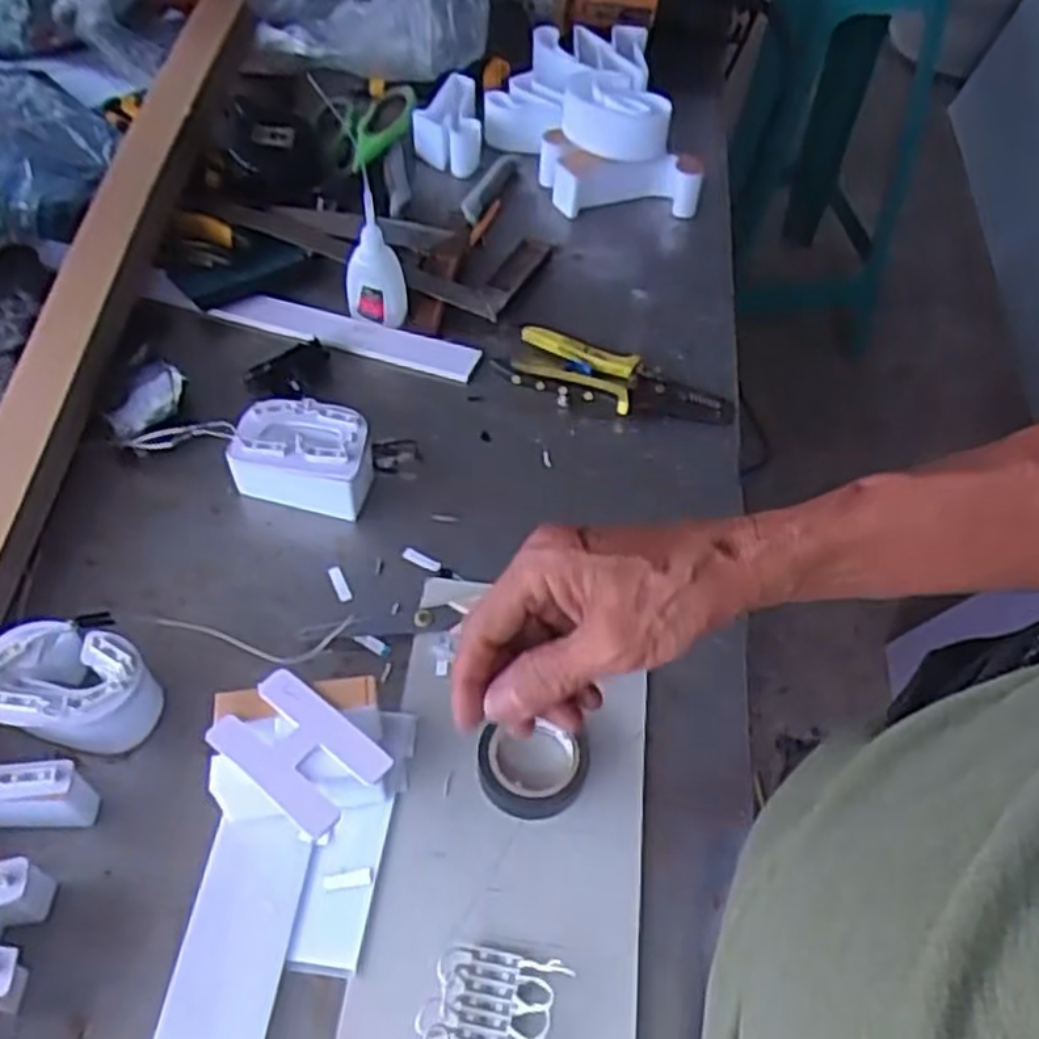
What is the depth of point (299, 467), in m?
0.583
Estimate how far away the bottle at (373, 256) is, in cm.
67.6
